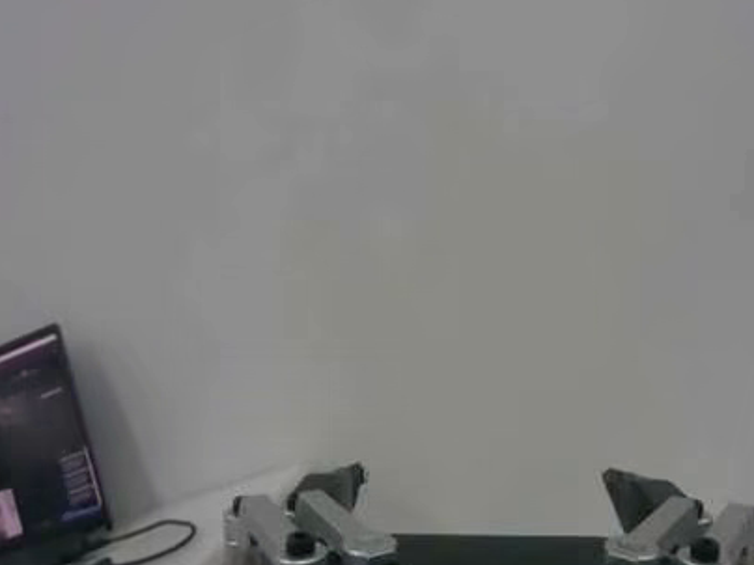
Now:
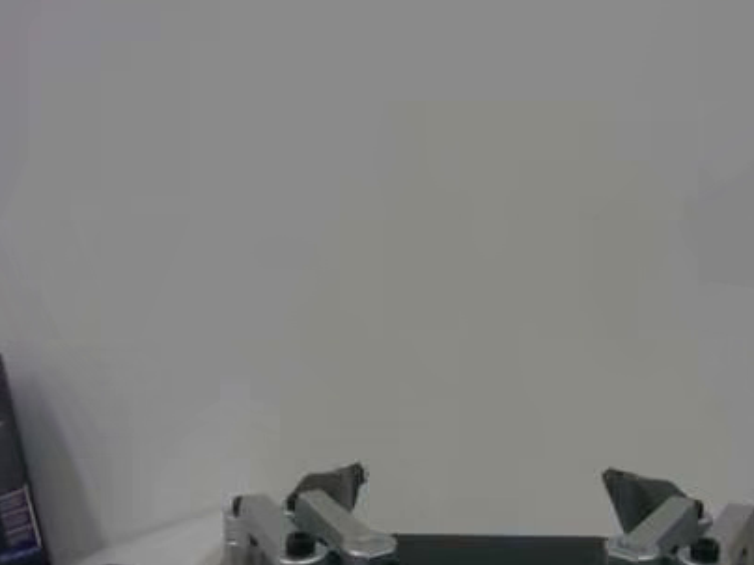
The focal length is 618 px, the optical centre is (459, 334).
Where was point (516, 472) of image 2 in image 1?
[555, 432]
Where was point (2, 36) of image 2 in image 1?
[49, 14]
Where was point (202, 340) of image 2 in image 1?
[247, 307]
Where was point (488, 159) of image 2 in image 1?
[524, 120]
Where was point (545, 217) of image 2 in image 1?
[583, 177]
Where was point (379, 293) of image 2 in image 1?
[418, 257]
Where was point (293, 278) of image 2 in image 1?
[334, 244]
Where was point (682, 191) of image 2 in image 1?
[722, 147]
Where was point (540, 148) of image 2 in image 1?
[577, 107]
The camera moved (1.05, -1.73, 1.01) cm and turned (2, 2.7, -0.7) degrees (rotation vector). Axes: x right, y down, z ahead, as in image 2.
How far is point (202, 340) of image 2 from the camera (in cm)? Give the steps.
Match in image 1: (247, 307)
Lens distortion: small
With the camera's turn undone = (247, 307) rotated by (-2, -2.7, 0.7) degrees = (214, 325)
Disparity in y = 325 - 340 = -15 px
Pixels from centre = 325 - 334 = -9 px
Depth = (focal length * move down - pixels from centre * move ahead) / disparity = (618 * (-1.73) - (-9) * 1.01) / (-15) = (-1069.14 - (-9.09)) / (-15) = -1060.05 / (-15) = 70.7 cm
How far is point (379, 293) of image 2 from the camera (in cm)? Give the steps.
Match in image 1: (418, 257)
Lens distortion: small
With the camera's turn undone = (418, 257) rotated by (-2, -2.7, 0.7) degrees = (390, 278)
Disparity in y = 278 - 293 = -15 px
Pixels from centre = 278 - 334 = -56 px
Depth = (focal length * move down - pixels from centre * move ahead) / disparity = (618 * (-1.73) - (-56) * 1.01) / (-15) = (-1069.14 - (-56.56)) / (-15) = -1012.58 / (-15) = 67.5 cm
